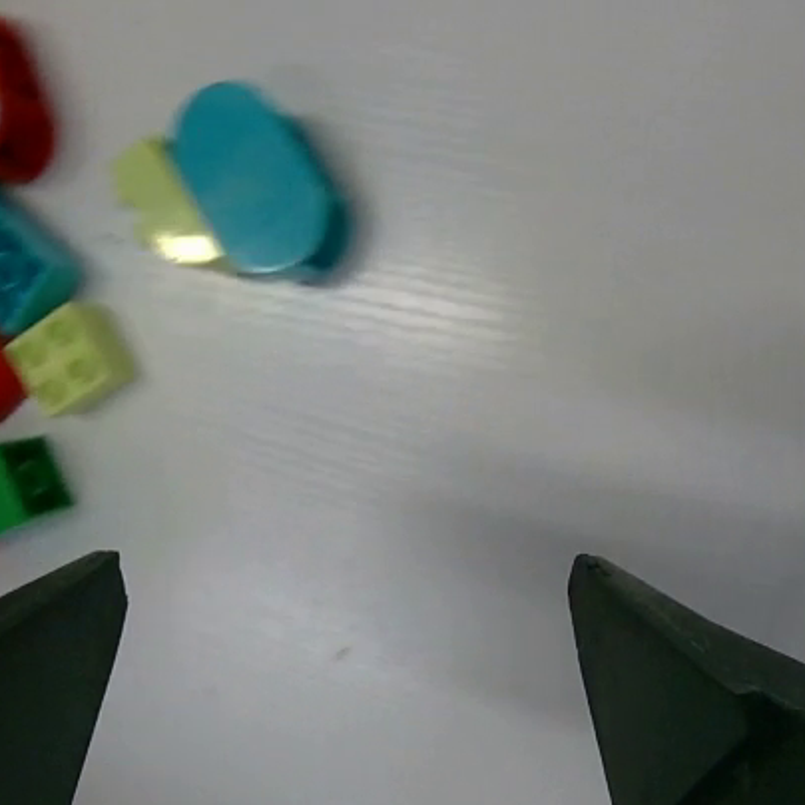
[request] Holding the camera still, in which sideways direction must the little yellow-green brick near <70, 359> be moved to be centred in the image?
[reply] right
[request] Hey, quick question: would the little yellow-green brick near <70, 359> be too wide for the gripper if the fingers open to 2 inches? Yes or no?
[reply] no
